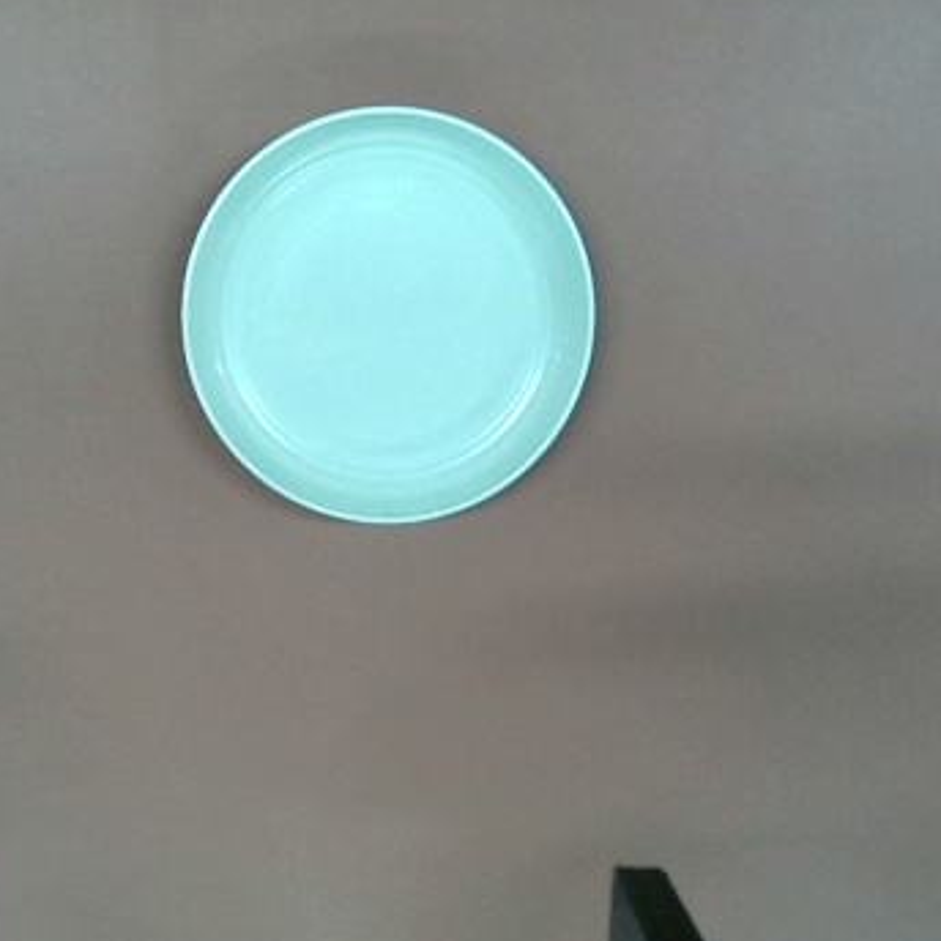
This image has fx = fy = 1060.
* **true width of the blue plate:** 196 millimetres.
* **distance camera to the blue plate:** 523 millimetres.
